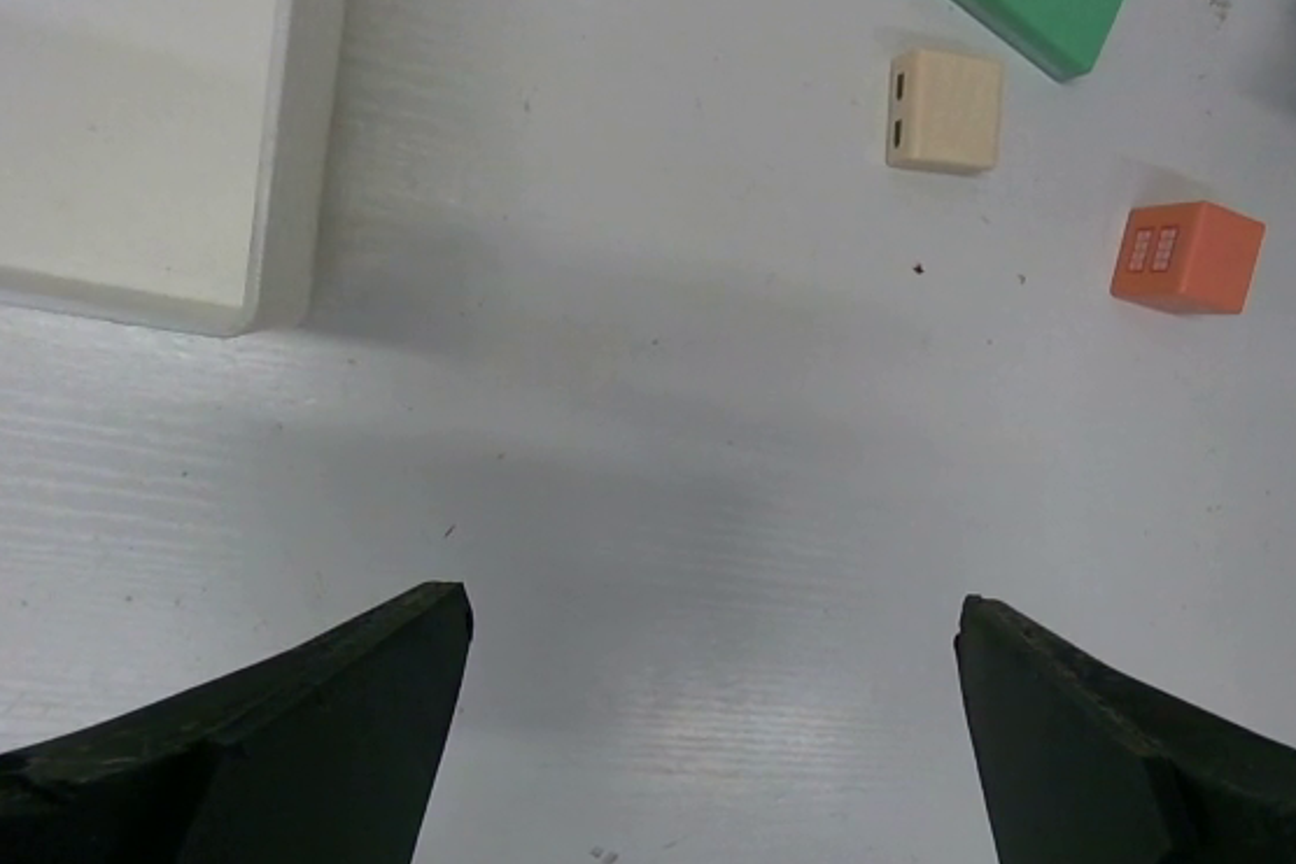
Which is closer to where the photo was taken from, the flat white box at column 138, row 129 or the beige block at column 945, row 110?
The flat white box.
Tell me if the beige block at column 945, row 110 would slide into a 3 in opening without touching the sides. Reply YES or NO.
YES.
